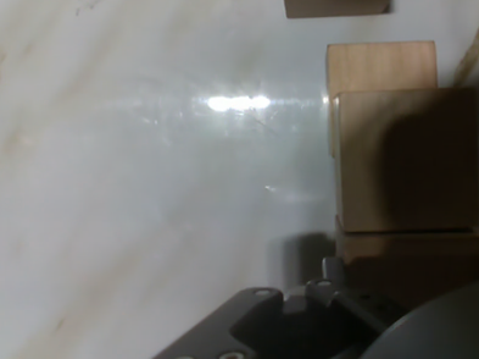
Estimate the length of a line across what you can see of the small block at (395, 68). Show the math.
Real span ≈ 4.8 cm
Endpoints: (326, 72), (436, 67)
Apparent span = √((436 - 326)² + (72 - 67)²) = 110 px
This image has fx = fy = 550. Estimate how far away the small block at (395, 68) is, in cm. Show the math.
Depth = focal length · real span / apparent span = 550 · 4.8 / 110 = 24.0 cm
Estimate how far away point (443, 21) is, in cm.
29.1
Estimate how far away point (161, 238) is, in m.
0.29
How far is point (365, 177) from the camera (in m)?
0.20
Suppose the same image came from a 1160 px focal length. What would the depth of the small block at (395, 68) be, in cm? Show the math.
Depth = focal length · real span / apparent span = 1160 · 4.8 / 110 = 50.6 cm
